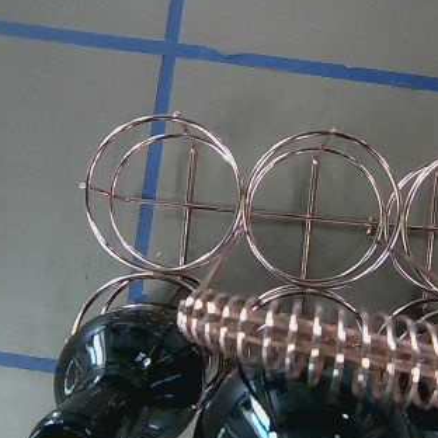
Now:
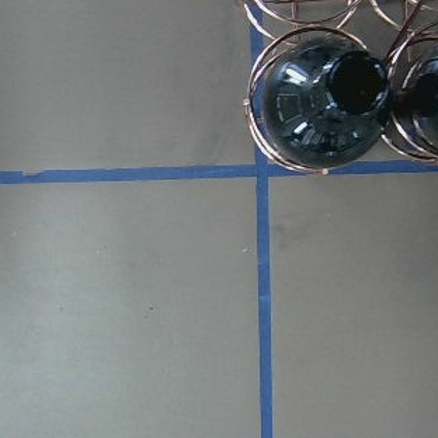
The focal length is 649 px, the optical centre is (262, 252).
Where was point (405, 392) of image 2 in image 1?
out of view
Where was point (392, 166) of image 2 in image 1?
hidden
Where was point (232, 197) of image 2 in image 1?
hidden
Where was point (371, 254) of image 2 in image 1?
out of view
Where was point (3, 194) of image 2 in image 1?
out of view
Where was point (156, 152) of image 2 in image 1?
[15, 337]
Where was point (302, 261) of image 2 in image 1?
out of view
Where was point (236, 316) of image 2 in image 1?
out of view
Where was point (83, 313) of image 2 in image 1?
out of view
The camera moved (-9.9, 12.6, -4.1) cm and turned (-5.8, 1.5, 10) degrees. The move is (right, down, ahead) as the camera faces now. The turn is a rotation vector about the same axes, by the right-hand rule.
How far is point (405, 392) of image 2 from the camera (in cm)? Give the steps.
Same point in image 1: out of view, so can't triangulate
Depth ≈ 54.1 cm
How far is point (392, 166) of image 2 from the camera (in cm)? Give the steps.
Same point in image 1: hidden, so can't triangulate
Depth ≈ 51.8 cm
